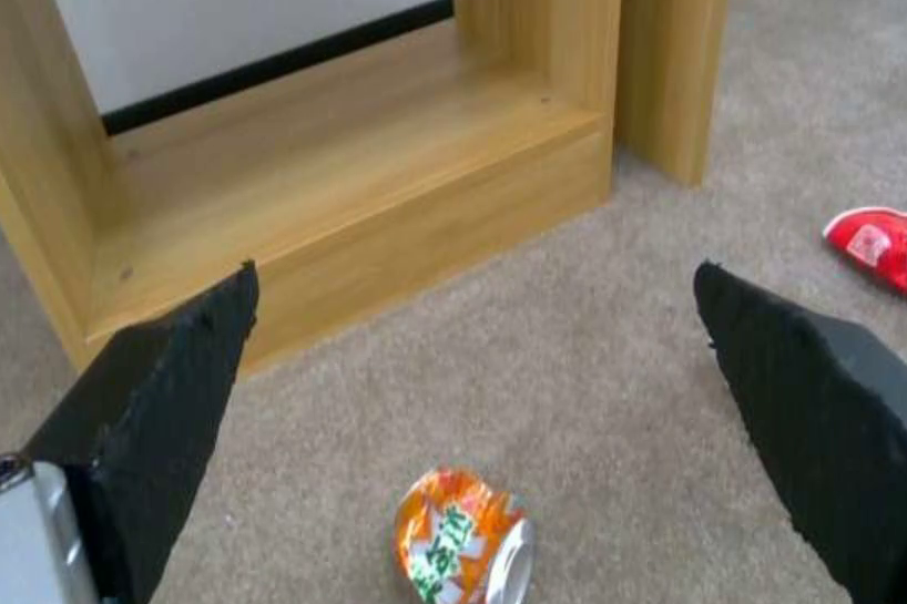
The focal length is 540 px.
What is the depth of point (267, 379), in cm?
53.8
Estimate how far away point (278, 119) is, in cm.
70.8
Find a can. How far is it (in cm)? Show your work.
Location: (466, 551)
Endpoints: (395, 524), (531, 576)
Size in pixels = √((531 - 395)² + (576 - 524)²) = 146 px
Real size ≈ 9.6 cm
Distance from the camera = focal length · real size / size in pixels = 540 · 9.6 / 146 = 35.5 cm
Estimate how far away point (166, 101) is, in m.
0.95
